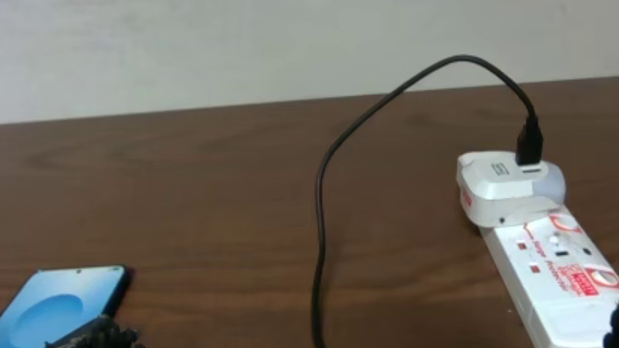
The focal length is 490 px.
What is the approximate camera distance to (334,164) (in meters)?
0.468

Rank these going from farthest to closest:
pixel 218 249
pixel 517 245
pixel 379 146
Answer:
1. pixel 379 146
2. pixel 218 249
3. pixel 517 245

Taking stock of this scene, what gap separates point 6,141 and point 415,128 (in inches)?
18.18

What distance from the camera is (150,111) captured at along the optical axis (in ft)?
2.018

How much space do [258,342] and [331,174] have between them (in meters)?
0.192

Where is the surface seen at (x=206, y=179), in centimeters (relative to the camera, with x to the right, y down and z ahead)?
(-9.6, 0.5, 46.6)

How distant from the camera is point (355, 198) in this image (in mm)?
416

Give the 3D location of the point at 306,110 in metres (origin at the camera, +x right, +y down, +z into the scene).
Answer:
(-0.002, -0.076, 0.580)

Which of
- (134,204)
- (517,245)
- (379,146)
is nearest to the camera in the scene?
(517,245)

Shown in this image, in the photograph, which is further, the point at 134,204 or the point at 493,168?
the point at 134,204

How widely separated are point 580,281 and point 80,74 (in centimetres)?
56.0

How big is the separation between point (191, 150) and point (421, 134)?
242 millimetres

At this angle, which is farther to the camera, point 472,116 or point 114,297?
point 472,116

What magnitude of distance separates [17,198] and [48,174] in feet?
0.138

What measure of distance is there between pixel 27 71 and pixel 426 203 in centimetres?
48.6

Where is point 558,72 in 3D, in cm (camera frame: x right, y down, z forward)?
(31.2, -12.7, 58.2)

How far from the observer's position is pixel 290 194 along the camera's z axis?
433 mm

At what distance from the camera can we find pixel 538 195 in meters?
0.316

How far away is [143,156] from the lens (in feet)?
1.695

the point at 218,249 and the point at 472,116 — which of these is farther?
the point at 472,116

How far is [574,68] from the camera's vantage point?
0.579 m

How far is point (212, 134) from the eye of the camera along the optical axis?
1.796 ft

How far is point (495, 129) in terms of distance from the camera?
1.626ft
